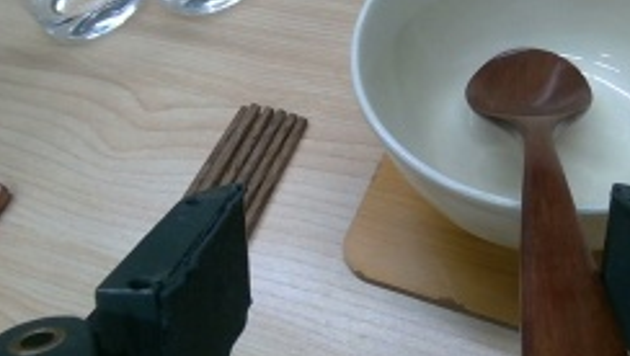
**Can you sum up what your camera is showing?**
A pale bowl with a brown spoon in it rests on a tan board on a light wood-grain table, with a row of thin brown sticks, some clear glass items and dark gripper fingers also in view.

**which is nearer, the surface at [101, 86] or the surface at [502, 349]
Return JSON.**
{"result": "surface at [502, 349]"}

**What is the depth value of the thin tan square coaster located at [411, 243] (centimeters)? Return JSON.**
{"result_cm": 20.3}

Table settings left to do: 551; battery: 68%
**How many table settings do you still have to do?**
551 table settings

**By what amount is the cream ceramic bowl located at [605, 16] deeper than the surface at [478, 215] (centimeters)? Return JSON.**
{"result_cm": 5.5}

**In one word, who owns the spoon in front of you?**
Unknown

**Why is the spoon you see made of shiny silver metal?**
It isn't silver metal; the spoon is dark reddish-brown and looks wooden.

